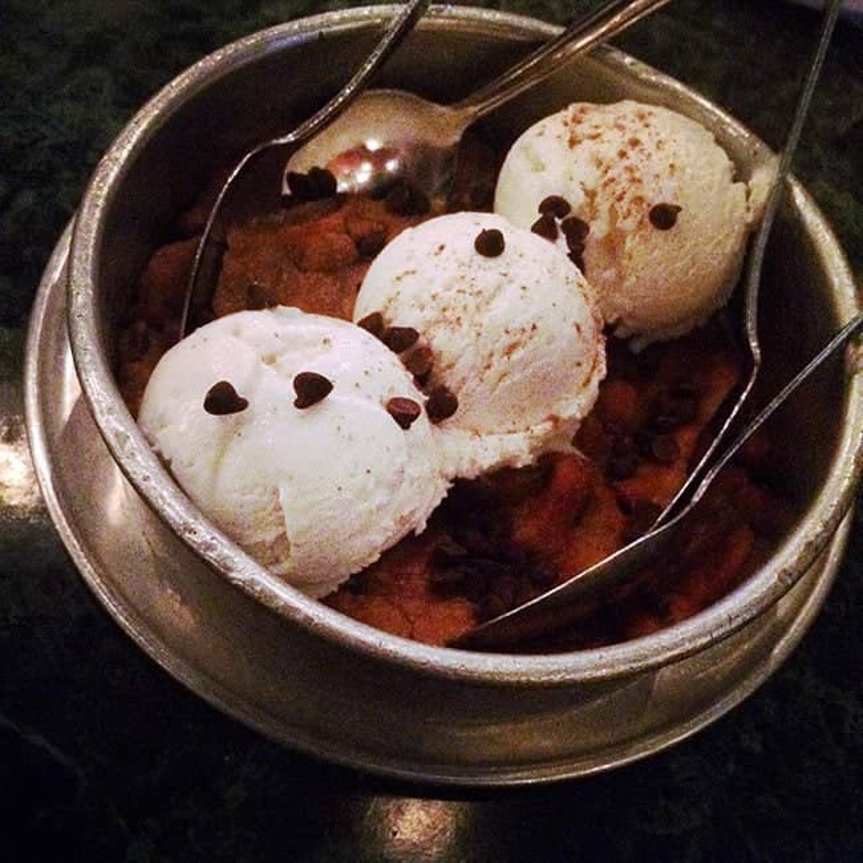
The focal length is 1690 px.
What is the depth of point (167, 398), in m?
0.354
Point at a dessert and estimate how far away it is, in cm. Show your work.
Location: (495, 497)
Endpoints: (182, 226), (750, 566)
Size in pixels = √((750 − 182)² + (566 − 226)²) = 662 px
Physical size ≈ 15.1 cm
Distance from the camera = focal length × physical size ÷ size in pixels = 1690 × 15.1 ÷ 662 = 38.5 cm
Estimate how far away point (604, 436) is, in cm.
40.3
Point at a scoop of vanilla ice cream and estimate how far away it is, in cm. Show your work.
Location: (292, 450)
Endpoints: (175, 347), (406, 533)
Size in pixels = √((406 − 175)² + (533 − 347)²) = 297 px
Physical size ≈ 6.2 cm
Distance from the camera = focal length × physical size ÷ size in pixels = 1690 × 6.2 ÷ 297 = 35.3 cm
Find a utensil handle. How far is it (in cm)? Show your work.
Location: (772, 408)
Endpoints: (668, 522), (862, 312)
Size in pixels = √((862 − 668)² + (522 − 312)²) = 286 px
Physical size ≈ 6.4 cm
Distance from the camera = focal length × physical size ÷ size in pixels = 1690 × 6.4 ÷ 286 = 37.8 cm
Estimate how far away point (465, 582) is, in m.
0.364
